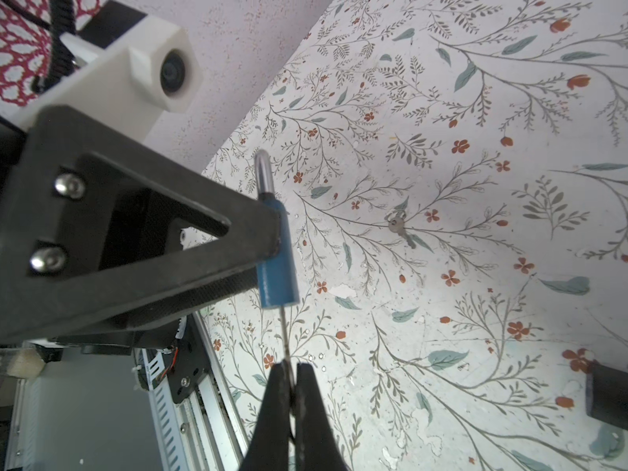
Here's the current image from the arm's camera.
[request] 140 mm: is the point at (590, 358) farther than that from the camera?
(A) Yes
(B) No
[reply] A
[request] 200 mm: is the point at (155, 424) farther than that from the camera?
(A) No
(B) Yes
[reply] B
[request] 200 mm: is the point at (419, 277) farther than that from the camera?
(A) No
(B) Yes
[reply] B
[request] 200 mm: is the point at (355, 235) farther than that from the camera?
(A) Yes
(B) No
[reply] A
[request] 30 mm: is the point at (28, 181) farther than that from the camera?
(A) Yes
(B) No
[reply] A
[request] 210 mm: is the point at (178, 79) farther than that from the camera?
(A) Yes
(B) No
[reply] B
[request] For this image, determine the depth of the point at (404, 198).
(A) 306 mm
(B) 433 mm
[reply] A
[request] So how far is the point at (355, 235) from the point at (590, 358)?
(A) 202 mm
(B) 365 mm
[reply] A
